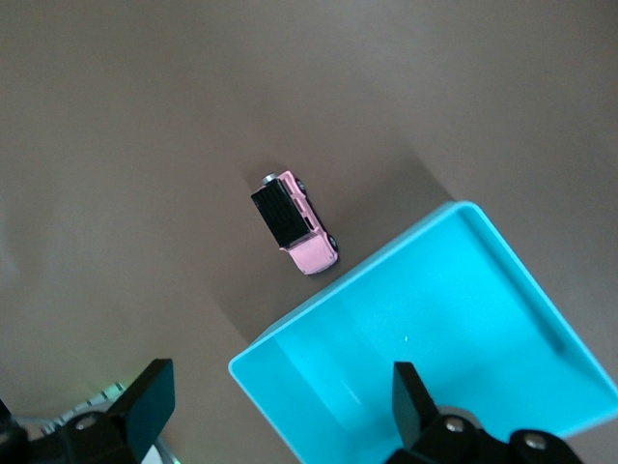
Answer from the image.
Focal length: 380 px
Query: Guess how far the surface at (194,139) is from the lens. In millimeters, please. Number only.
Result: 480
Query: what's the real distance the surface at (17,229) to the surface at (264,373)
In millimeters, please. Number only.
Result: 449
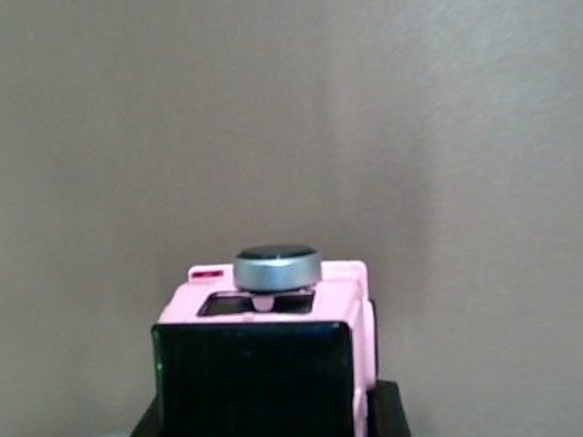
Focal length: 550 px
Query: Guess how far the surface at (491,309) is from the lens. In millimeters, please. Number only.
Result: 176
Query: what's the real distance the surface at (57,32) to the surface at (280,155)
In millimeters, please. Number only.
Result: 86
